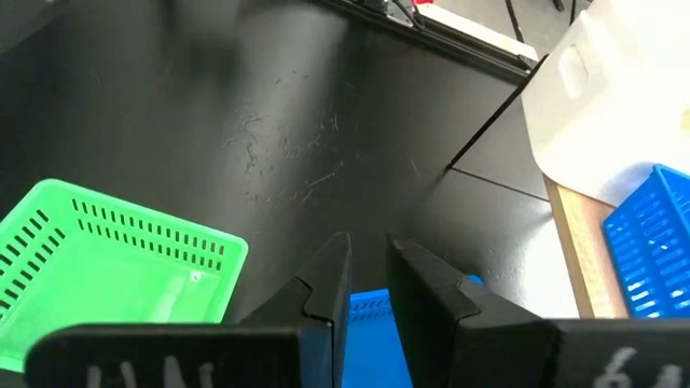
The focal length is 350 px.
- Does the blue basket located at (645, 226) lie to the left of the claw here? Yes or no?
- no
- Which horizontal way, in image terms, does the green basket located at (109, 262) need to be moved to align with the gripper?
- right
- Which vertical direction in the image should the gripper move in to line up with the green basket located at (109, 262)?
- down
